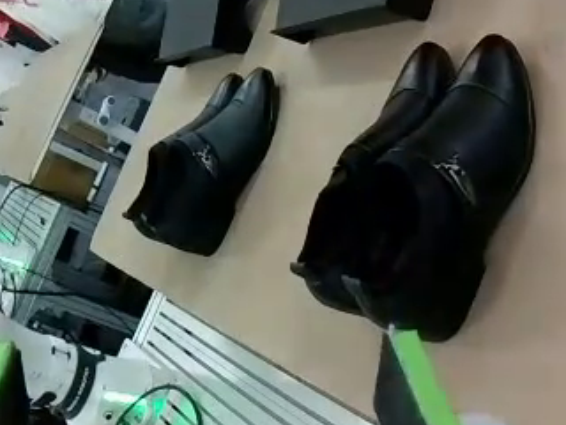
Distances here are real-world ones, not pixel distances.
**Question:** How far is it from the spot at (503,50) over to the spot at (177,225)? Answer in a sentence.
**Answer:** The distance of the spot at (503,50) from the spot at (177,225) is about 45.1 cm.

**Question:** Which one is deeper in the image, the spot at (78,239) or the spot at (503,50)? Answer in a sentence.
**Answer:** In this photo, of the spot at (503,50) and the spot at (78,239), the more distant one is the spot at (78,239).

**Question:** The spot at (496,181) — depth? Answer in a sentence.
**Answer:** The photo places the spot at (496,181) at a depth of 48.5 cm.

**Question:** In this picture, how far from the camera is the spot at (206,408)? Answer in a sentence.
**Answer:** From where the picture was taken, the spot at (206,408) is about 94.8 cm away.

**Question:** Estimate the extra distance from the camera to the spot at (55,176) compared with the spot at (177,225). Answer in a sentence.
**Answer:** Relative to the spot at (177,225), the spot at (55,176) is further back by 303.9 cm.

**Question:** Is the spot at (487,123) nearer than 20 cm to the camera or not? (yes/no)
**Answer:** No.

